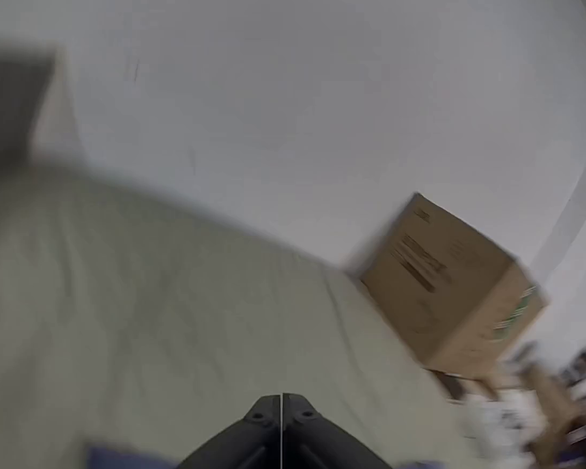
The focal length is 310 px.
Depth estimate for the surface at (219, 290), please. roughly 65 centimetres
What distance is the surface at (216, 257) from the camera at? roughly 78 centimetres
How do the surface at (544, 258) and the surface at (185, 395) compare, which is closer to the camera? the surface at (185, 395)
